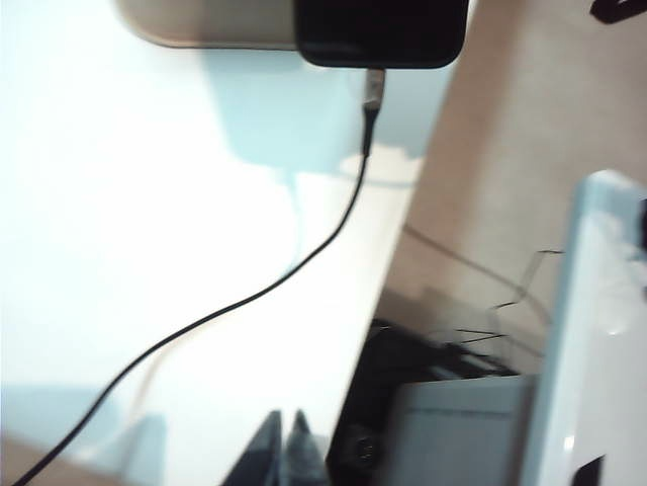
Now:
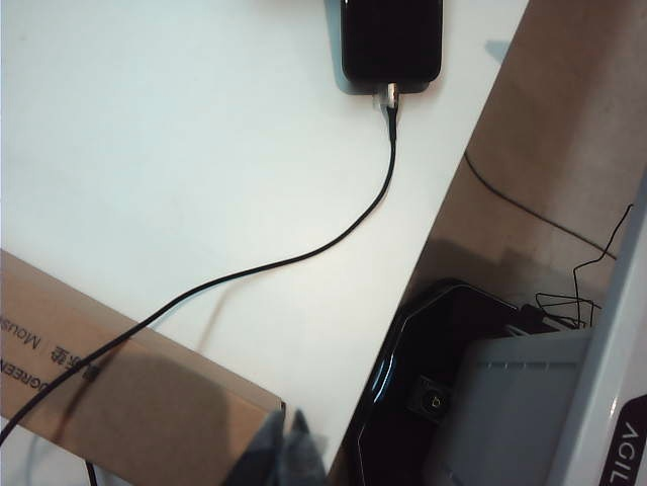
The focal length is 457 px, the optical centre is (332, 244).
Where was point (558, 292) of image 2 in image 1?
[476, 327]
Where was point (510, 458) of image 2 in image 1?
out of view
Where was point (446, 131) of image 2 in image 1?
[388, 195]
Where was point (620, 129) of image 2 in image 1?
[517, 171]
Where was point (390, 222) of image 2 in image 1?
[337, 295]
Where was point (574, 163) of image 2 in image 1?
[480, 203]
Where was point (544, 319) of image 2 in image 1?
[465, 357]
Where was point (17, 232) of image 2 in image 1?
out of view
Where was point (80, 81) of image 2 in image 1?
out of view
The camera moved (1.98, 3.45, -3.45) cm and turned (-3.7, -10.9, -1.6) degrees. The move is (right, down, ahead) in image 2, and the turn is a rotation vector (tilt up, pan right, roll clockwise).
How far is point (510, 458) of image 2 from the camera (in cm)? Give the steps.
In image 1: out of view, so can't triangulate
Depth ≈ 60.9 cm
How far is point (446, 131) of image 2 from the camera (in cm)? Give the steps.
In image 1: (388, 195)
Lens distortion: small
With the camera's turn undone = (388, 195) rotated by (3.7, 10.9, 1.6) degrees = (482, 165)
Disparity in x = 482 − 446 = 36 px
Pixels from centre = 482 − 332 = 150 px
Depth = (focal length × move right − pixels from centre × move ahead) / disparity = (457 × 1.98 − 150 × (-3.45)) / 36 = (904.86 − (-517.5)) / 36 = 1422.36 / 36 = 39.5 cm
